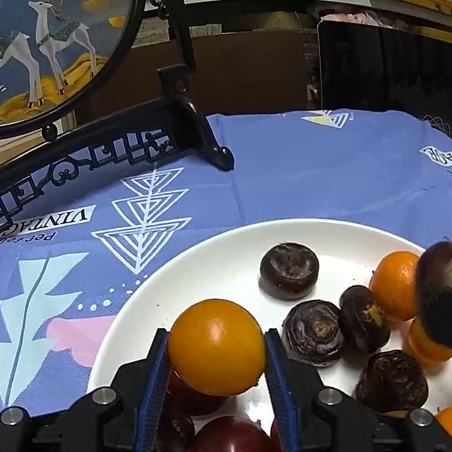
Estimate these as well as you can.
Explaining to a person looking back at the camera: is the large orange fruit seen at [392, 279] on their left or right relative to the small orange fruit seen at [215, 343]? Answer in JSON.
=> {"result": "left"}
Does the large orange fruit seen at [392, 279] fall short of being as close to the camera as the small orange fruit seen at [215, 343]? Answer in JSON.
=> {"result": "yes"}
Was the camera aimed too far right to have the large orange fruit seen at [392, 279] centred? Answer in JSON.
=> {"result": "no"}
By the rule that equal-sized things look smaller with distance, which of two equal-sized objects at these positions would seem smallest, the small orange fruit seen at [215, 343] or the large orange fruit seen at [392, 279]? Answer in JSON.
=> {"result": "the large orange fruit"}
